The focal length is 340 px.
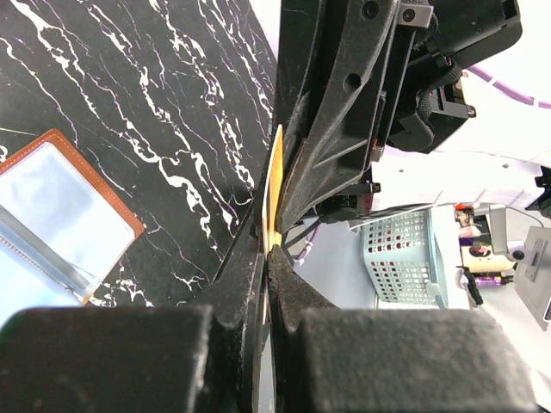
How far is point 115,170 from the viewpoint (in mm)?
286

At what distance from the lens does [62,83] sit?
25.8 cm

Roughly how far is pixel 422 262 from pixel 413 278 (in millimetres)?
59

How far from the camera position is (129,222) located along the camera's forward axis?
28.1cm

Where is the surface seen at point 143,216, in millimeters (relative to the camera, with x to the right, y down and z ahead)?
(-113, 7, 303)

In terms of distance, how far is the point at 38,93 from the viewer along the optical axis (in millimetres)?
241

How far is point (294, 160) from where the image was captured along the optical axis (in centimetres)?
16.5

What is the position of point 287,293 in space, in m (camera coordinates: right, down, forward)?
(0.005, 0.022, 0.089)

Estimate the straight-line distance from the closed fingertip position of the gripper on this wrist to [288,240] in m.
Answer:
0.386

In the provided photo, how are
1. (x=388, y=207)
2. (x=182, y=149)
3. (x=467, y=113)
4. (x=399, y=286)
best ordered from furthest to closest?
(x=399, y=286)
(x=388, y=207)
(x=182, y=149)
(x=467, y=113)

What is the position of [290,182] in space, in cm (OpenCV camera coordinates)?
(1.0, -1.2, 16.2)

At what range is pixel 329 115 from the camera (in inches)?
6.45

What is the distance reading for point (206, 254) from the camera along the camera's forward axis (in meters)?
0.366

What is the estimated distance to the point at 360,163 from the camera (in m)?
0.205

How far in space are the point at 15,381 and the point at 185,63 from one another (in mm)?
413

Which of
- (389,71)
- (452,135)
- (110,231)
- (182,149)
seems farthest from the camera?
(182,149)

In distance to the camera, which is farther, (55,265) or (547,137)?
(547,137)

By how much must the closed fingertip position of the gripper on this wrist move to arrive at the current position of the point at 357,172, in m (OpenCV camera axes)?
(0.056, -0.041, 0.057)

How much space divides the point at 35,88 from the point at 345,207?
0.343 metres

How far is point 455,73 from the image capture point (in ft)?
0.799

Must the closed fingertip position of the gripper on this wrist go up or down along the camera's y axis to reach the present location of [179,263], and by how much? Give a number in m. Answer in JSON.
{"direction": "down", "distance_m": 0.035}

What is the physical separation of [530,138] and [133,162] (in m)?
0.368

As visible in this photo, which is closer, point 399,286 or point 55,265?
point 55,265

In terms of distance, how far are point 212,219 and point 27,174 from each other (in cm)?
19.6

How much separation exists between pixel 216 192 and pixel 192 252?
85mm

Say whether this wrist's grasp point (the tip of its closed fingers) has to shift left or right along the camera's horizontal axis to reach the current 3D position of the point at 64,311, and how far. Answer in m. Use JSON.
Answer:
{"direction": "left", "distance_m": 0.019}
